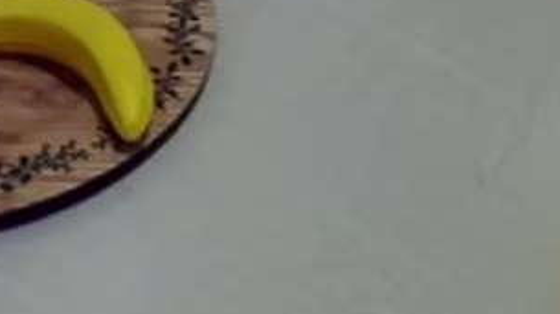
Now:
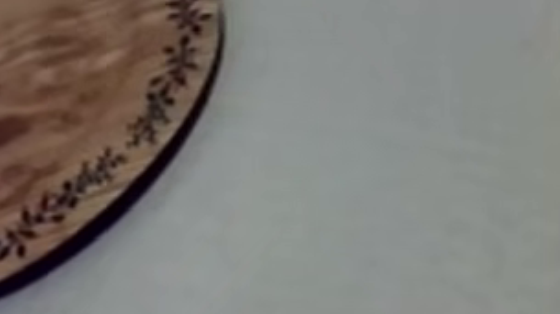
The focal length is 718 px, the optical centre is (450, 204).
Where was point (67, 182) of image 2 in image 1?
[24, 157]
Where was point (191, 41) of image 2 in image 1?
[178, 69]
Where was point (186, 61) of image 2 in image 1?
[168, 87]
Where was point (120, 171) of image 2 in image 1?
[79, 166]
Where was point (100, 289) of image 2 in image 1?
[25, 269]
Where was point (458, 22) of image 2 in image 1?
[422, 140]
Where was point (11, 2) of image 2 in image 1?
out of view
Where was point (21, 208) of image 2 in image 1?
out of view
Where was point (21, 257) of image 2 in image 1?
out of view
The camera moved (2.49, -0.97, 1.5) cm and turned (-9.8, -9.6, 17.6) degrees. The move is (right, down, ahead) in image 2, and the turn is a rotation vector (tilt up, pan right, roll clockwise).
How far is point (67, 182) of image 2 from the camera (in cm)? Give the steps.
In image 1: (24, 157)
Lens distortion: too large to triangulate
Depth by eye ≈ 29.2 cm
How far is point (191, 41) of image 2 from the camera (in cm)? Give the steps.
In image 1: (178, 69)
Lens distortion: too large to triangulate
Depth by eye ≈ 34.5 cm
